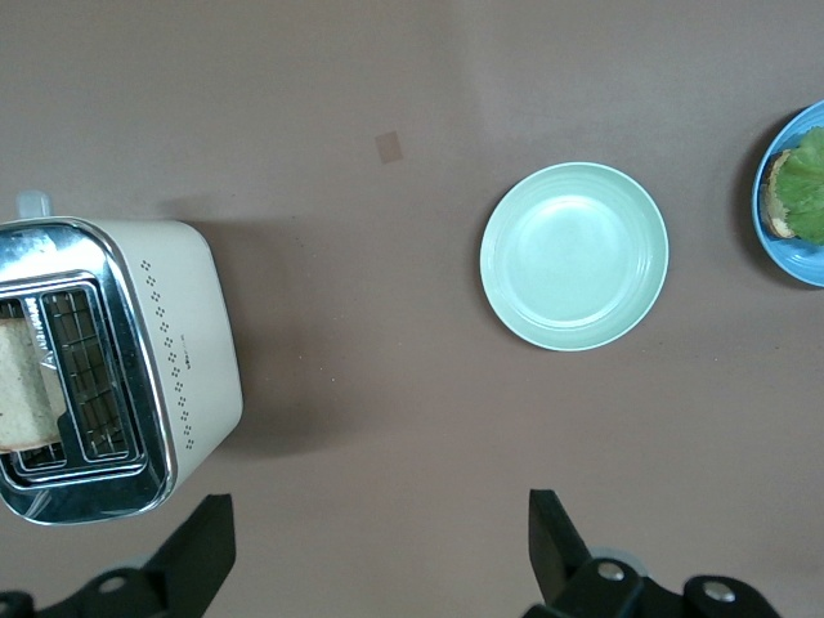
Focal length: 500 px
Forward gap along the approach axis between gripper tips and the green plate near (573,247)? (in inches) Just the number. 15.3
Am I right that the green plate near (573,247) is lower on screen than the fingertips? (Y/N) N
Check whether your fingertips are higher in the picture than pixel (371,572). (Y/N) Y
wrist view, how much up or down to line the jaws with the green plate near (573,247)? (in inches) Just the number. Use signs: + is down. -4.0
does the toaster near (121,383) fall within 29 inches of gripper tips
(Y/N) Y
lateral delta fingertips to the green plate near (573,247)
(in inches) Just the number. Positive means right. 7.1
